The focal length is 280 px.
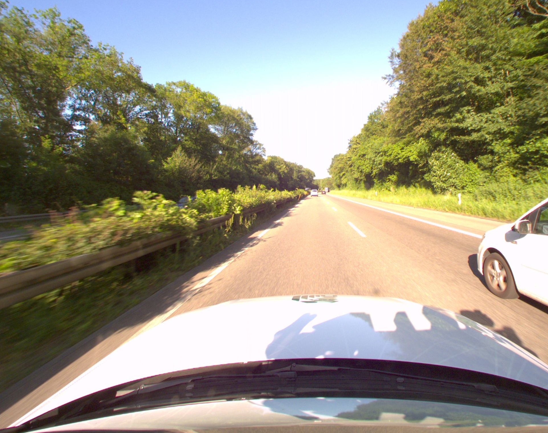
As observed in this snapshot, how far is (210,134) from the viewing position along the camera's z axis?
6212 cm

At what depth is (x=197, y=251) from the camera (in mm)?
6272

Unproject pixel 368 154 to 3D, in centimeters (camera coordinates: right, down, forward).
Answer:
(1755, -1114, 4832)

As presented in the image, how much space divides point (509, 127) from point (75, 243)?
2130 centimetres

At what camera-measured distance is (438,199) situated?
18.2m

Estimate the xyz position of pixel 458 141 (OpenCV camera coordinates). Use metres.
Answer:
(14.93, -5.89, 20.14)

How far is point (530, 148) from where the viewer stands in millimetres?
12993

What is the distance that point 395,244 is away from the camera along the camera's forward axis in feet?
23.3

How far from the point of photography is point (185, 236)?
633cm

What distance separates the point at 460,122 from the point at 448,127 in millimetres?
1001

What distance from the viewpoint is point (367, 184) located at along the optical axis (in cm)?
6235

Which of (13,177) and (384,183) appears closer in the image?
(13,177)

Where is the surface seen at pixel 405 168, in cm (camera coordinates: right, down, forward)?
(1679, -599, 3286)

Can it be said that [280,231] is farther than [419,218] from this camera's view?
No

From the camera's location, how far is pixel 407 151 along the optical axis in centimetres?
2646

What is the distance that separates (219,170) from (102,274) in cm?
5535

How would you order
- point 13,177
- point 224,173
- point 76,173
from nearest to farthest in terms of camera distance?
point 13,177 → point 76,173 → point 224,173

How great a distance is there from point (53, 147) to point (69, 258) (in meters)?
38.7

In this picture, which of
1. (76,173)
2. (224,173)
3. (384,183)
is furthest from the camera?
(224,173)

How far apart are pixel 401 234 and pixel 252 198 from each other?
23.6 feet

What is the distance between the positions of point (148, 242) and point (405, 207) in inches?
781

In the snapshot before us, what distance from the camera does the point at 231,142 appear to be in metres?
76.5

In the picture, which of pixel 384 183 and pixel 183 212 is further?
pixel 384 183
